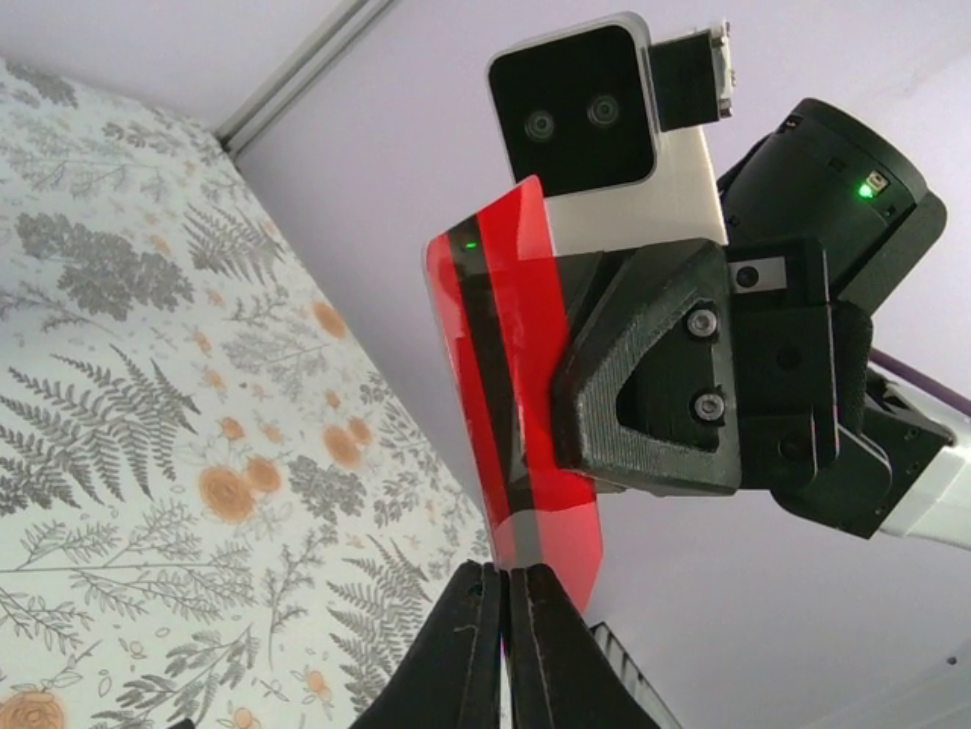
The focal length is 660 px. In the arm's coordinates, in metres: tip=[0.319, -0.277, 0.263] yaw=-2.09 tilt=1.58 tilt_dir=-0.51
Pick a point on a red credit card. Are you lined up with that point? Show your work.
Red credit card: at (489, 258)
Going straight down, the gripper lands: below the image
Offset right in the image ≈ -0.035 m
Offset up in the image ≈ 0.025 m
Image right, in the arm's axes = (cos(yaw), sin(yaw)) = (cos(-2.09), sin(-2.09)) = (-0.496, -0.868)
Image up, in the arm's axes = (-sin(yaw), cos(yaw)) = (0.868, -0.496)
Move = offset right · image right + offset up · image up = -0.035 · (-0.496, -0.868) + 0.025 · (0.868, -0.496) = (0.039, 0.018) m
New position = tip + move = (0.319, -0.277) + (0.039, 0.018) = (0.358, -0.259) m
Distance to move = √(0.039² + 0.018²) = 0.043 m
Lined up (within 0.02 m)? 0.043 ≥ 0.02, so no
